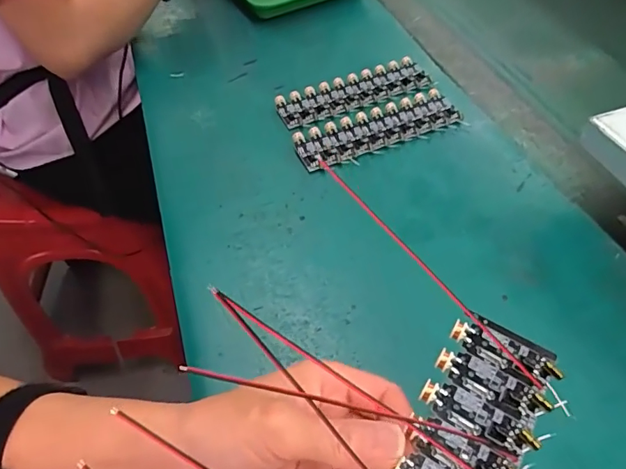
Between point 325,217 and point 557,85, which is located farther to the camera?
point 557,85

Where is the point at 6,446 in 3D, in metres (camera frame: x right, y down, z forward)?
(-0.149, 0.103, 0.229)

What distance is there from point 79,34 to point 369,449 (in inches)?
19.51

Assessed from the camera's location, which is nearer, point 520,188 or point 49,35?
point 520,188

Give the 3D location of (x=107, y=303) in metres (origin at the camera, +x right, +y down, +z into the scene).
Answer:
(-0.545, 0.182, 1.246)

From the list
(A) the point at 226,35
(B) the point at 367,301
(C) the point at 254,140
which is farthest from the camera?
(A) the point at 226,35

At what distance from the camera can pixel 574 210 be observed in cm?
36.3

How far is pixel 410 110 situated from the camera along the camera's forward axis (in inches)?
17.29

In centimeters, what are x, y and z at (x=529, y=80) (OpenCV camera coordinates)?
(22.8, -16.3, 49.5)

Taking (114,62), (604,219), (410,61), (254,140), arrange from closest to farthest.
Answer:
1. (604,219)
2. (254,140)
3. (410,61)
4. (114,62)

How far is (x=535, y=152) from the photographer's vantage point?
408mm

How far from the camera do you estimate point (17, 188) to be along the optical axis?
72.7 centimetres

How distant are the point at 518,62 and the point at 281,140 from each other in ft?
0.938

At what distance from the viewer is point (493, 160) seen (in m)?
0.399

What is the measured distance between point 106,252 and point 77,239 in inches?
1.95

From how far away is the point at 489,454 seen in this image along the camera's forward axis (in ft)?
0.591

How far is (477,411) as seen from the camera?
0.623ft

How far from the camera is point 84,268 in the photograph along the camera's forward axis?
48.06 inches

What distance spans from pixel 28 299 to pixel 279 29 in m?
0.642

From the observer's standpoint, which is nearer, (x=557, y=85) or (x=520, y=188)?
(x=520, y=188)

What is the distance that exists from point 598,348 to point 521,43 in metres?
0.377

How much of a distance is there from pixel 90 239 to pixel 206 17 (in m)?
0.400

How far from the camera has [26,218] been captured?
0.745 m
